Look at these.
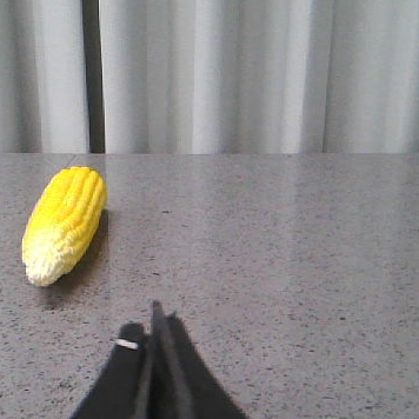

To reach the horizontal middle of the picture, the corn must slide right.
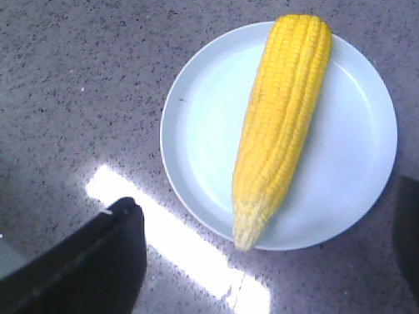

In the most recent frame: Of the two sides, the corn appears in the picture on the right.
